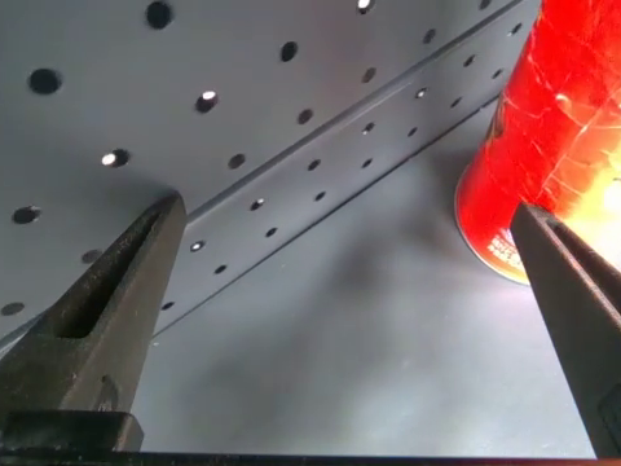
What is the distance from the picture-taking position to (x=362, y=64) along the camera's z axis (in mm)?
125

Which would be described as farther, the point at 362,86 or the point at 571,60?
the point at 362,86

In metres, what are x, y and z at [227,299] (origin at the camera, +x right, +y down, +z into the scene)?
(-0.034, 0.028, 0.176)

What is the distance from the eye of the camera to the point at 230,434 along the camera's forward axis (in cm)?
15.6

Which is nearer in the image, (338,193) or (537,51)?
(537,51)

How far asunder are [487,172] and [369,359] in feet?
0.268

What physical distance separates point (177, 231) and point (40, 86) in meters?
0.053

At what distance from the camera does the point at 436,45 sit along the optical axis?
0.140 m

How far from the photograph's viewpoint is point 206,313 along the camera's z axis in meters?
0.174

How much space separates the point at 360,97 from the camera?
136 millimetres

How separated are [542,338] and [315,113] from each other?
0.120 meters

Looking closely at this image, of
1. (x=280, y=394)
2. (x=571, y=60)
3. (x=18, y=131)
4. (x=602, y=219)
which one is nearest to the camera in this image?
(x=18, y=131)

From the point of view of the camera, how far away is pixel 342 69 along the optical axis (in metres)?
0.121

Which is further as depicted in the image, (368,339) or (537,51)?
(368,339)

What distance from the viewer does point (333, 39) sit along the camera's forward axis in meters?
0.110

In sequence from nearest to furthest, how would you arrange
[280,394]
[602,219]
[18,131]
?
[18,131]
[602,219]
[280,394]

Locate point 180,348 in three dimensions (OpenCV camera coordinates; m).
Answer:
(-0.052, 0.047, 0.170)

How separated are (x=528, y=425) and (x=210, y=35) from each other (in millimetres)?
159

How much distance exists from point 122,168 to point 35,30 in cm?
3.6

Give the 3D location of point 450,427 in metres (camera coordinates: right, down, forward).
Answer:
(0.050, 0.070, 0.150)

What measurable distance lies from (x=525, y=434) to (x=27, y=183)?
168mm

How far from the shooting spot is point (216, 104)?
103 millimetres

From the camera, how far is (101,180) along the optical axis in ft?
0.326
